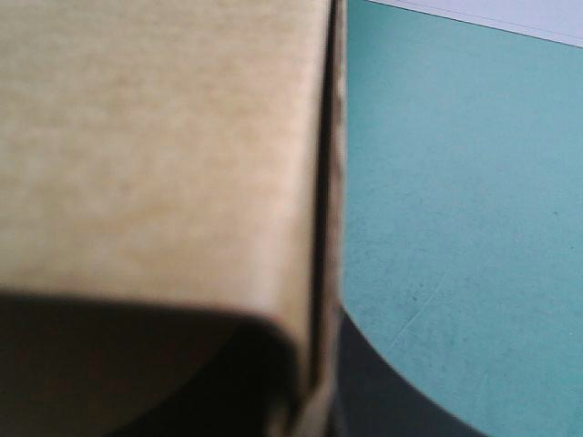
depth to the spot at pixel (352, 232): 27.6 centimetres
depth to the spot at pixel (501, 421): 21.0 centimetres
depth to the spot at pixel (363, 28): 42.8 centimetres
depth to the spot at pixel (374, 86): 37.4 centimetres
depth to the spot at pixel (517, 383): 22.2 centimetres
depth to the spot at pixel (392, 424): 6.2 centimetres
